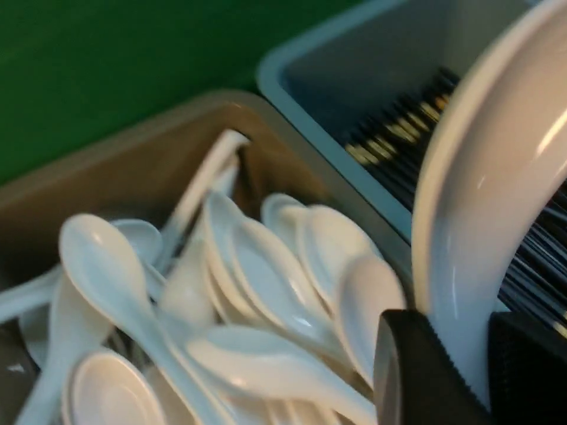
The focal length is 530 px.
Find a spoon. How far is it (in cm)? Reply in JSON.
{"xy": [253, 358], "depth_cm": 24.1}
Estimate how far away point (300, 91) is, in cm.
36.1
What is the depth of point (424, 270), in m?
0.118
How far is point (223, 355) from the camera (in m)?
0.243
